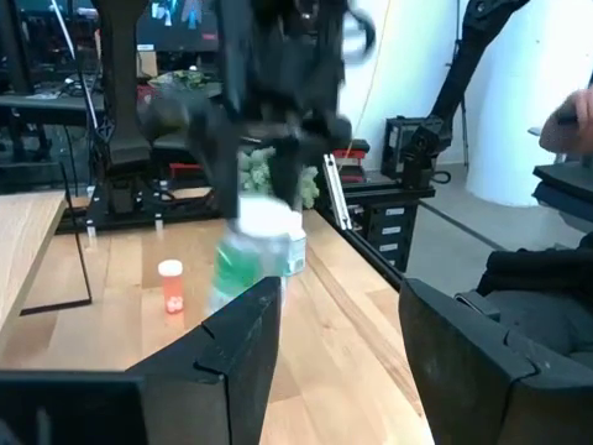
### If the image were rotated 180 degrees, which side of the white cap at (x=266, y=211) would the small orange bottle at (x=169, y=267) be on, right or left?
right

### Turn this photo upside down. Is the gripper then to the left or right of the small orange bottle at (x=169, y=267)?
left

